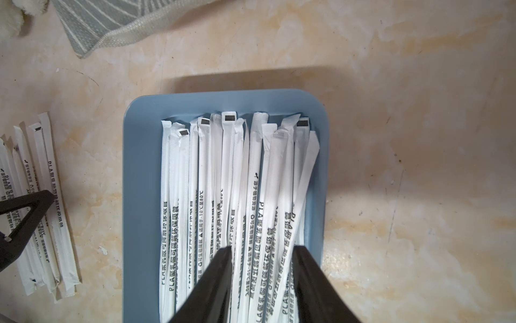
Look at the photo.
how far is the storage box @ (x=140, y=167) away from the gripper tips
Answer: 16.8 centimeters
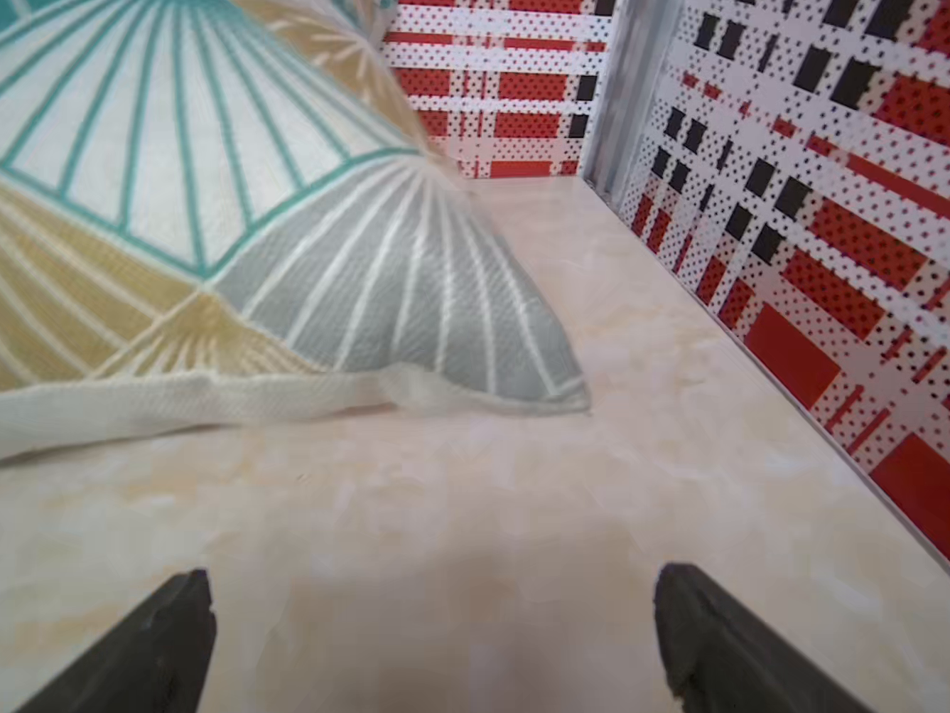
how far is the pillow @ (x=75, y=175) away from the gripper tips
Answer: 12.4 centimeters
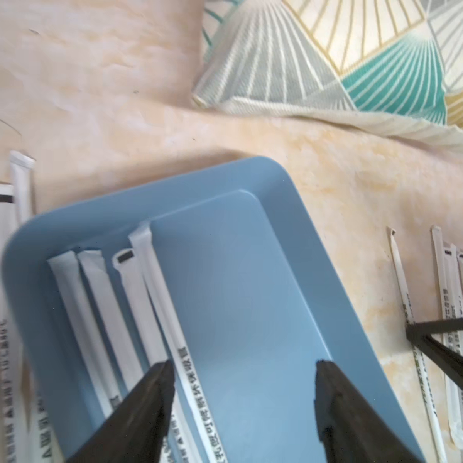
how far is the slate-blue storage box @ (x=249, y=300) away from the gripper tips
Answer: 11.0 centimeters
